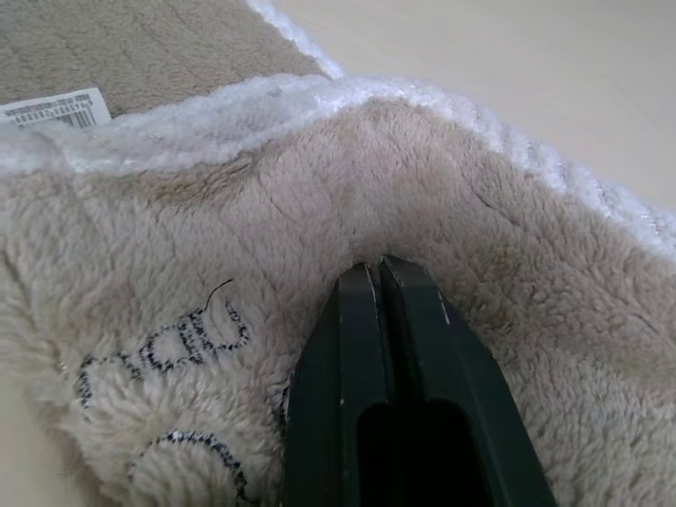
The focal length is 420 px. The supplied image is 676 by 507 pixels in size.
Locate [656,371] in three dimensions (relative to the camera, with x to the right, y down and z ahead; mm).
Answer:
(63, 23, 80)

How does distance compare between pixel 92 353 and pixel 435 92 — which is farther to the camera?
pixel 435 92

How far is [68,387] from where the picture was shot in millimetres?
67

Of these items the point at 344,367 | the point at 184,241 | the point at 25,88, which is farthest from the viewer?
the point at 25,88

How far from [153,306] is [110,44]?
0.098m

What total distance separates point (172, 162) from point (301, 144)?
0.031 metres

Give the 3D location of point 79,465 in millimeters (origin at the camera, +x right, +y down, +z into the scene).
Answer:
(-40, 34, 65)

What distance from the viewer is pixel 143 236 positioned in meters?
0.080

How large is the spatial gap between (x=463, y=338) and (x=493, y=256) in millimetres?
35

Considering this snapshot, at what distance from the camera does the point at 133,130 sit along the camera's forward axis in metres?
0.090

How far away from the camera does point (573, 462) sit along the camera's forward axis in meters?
0.070

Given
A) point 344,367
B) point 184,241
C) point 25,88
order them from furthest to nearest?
point 25,88, point 184,241, point 344,367

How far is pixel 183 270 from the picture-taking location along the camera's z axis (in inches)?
3.15

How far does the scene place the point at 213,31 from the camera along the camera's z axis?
0.133 meters

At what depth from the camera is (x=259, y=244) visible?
0.089 meters

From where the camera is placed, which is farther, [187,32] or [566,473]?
[187,32]

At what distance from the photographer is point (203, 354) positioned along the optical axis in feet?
0.241

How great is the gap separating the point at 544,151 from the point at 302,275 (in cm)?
7.2

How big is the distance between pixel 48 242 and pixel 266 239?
0.040 meters

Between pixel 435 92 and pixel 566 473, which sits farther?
pixel 435 92

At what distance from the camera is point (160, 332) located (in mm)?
74

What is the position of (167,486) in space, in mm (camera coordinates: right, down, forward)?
(-25, 35, 62)

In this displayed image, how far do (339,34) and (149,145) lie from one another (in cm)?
10.3
